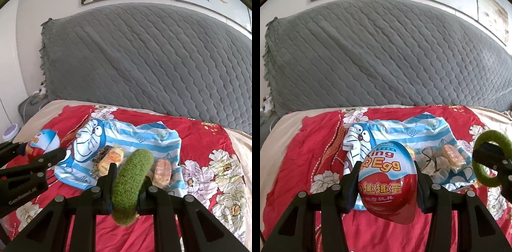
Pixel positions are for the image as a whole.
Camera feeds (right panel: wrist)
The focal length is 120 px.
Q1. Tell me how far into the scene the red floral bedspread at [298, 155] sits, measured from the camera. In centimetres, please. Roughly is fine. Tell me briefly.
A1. Around 28 cm.

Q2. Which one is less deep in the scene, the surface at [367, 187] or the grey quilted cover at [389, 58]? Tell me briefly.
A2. The surface at [367, 187], it seems.

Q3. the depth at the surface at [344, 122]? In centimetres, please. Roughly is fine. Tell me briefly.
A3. 41 cm or so.

